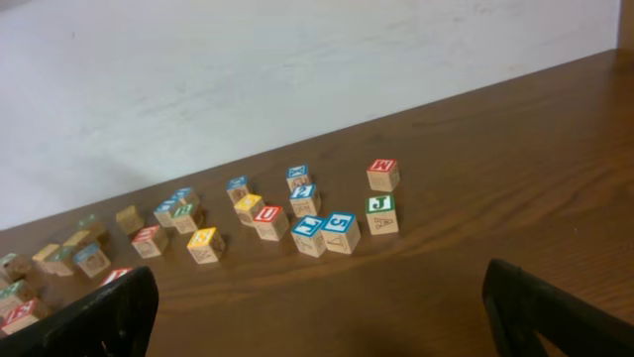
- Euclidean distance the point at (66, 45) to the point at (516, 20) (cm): 76.7
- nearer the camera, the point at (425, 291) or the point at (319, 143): point at (425, 291)
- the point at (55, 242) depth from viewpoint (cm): 56.5
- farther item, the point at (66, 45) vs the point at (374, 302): point at (66, 45)
